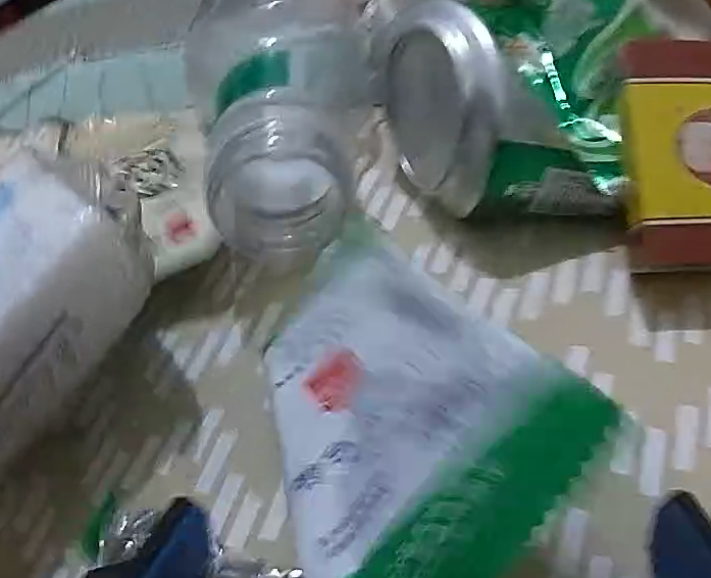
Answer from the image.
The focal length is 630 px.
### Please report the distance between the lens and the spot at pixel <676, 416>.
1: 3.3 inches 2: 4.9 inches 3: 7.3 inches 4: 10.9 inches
2

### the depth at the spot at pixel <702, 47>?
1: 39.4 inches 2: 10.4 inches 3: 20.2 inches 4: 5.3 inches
4

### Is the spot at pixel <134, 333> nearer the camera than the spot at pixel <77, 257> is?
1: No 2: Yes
1

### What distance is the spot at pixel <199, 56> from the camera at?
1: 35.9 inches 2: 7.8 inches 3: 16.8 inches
2

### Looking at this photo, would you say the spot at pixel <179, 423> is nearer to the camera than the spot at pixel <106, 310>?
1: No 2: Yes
1

